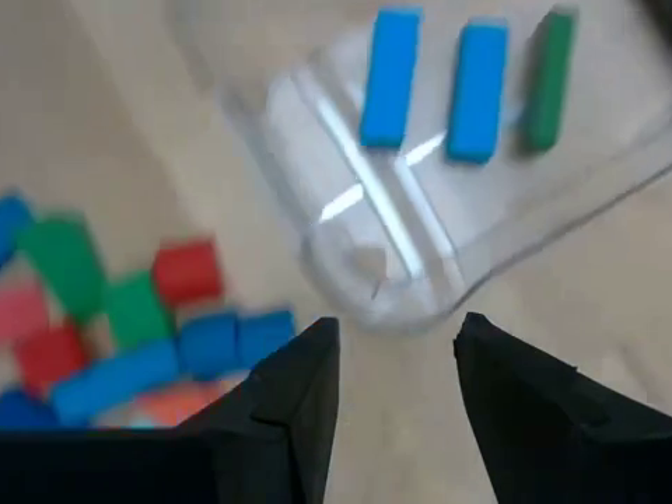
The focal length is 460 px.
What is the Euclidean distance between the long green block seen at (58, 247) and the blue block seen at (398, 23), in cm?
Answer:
22.4
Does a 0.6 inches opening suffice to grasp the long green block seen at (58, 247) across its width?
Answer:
No.
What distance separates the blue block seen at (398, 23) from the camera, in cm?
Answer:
24.5
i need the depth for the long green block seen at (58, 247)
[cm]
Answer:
25.1
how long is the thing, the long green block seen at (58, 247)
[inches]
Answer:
2.2
